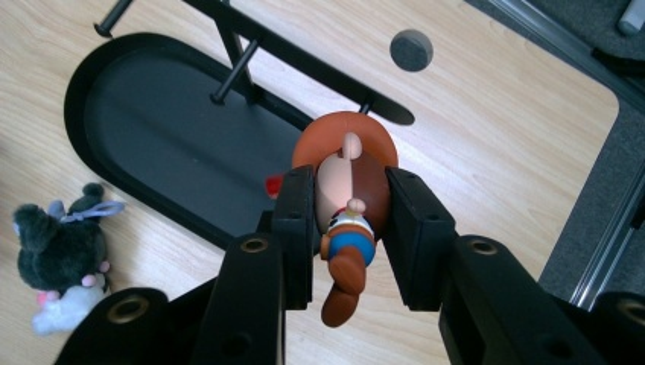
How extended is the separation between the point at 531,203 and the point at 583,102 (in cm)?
13.7

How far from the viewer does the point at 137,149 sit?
33.7 centimetres

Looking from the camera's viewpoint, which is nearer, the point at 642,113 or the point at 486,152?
the point at 486,152

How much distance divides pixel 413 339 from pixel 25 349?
388 millimetres

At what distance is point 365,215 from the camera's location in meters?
0.09

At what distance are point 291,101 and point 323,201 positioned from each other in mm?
279

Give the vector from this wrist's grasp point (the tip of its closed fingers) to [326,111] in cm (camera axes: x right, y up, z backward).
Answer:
(-0.4, 8.2, -24.4)

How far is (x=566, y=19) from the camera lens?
1158 millimetres

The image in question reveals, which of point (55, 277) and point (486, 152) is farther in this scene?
point (486, 152)

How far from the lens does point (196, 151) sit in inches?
13.45

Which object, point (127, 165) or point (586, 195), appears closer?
point (127, 165)

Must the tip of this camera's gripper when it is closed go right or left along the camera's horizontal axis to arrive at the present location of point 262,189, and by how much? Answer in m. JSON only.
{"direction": "left", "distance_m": 0.071}

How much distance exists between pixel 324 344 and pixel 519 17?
129.4cm

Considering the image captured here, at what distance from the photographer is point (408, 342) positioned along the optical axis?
0.35 m

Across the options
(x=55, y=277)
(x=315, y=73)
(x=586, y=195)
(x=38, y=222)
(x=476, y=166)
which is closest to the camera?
(x=315, y=73)

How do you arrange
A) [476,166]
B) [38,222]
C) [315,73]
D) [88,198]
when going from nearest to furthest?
1. [315,73]
2. [38,222]
3. [88,198]
4. [476,166]

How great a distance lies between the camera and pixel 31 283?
26.6cm

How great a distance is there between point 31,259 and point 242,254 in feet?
0.95

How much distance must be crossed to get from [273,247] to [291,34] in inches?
13.31

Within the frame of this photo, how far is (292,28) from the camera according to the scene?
36.0 cm

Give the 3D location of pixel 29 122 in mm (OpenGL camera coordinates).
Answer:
(-297, 61, -334)

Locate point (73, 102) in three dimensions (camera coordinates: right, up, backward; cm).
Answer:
(-24.0, 7.7, -31.8)

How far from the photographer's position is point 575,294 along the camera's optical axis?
1.07 metres

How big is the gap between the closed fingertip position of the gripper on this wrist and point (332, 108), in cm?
26.0

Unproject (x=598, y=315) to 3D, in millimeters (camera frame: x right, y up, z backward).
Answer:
(51, -25, -61)

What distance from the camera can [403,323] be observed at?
13.84 inches

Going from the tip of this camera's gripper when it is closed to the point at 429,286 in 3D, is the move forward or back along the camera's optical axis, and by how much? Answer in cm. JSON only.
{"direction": "back", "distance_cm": 3.1}
